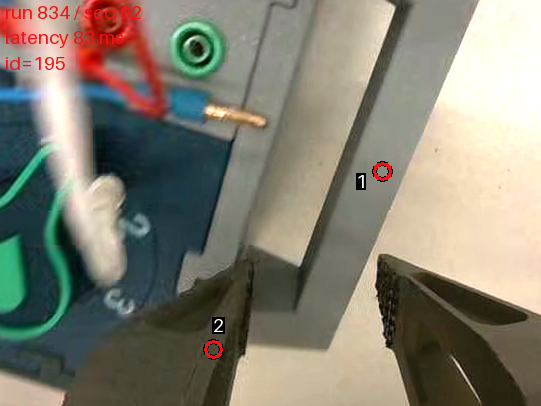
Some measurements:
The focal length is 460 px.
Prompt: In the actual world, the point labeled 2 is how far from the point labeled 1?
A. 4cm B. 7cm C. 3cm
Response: B. 7cm

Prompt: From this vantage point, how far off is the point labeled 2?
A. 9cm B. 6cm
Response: A. 9cm

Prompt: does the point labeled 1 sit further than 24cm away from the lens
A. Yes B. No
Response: B. No

